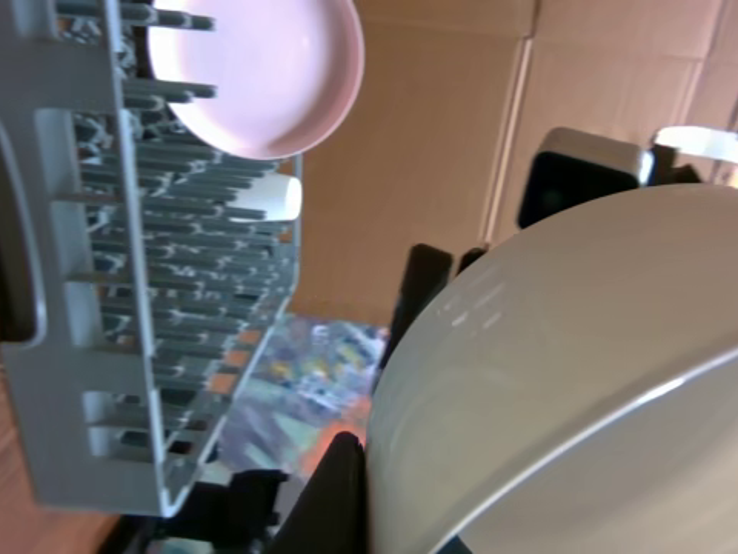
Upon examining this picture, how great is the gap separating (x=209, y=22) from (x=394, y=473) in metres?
0.403

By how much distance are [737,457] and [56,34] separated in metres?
0.330

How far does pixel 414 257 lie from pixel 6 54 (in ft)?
0.776

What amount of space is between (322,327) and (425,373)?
103.2 centimetres

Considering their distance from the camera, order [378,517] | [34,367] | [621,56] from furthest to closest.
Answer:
[621,56] → [34,367] → [378,517]

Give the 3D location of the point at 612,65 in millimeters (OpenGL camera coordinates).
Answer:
(406, 352, -827)

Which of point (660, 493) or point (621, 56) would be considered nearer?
point (660, 493)

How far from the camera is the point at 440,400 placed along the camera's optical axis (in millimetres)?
69

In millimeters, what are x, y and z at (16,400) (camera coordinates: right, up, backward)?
(-247, -87, -345)

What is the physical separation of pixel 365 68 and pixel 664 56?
49.7cm

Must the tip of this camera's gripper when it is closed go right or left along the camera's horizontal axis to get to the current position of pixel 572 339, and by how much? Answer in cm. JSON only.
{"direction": "right", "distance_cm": 2.6}

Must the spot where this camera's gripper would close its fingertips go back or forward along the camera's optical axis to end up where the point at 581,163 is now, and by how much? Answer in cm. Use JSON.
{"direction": "forward", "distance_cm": 10.0}

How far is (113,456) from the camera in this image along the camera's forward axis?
0.368 metres

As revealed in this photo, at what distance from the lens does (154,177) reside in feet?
1.159

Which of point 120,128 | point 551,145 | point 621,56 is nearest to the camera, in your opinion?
point 551,145

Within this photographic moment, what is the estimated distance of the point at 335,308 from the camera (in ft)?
3.496

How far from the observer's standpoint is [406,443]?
0.228ft

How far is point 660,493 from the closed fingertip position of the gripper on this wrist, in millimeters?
75

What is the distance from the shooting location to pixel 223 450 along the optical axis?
4.021ft

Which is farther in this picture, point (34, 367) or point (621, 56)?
point (621, 56)

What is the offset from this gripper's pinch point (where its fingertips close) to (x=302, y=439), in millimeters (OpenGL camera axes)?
(-159, -354, -1099)

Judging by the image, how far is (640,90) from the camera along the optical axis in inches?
32.89

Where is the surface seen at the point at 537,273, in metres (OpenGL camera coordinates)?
(0.025, 0.001, -0.074)

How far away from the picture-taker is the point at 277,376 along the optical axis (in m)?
1.148

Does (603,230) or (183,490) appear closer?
(603,230)

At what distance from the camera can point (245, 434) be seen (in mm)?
1206
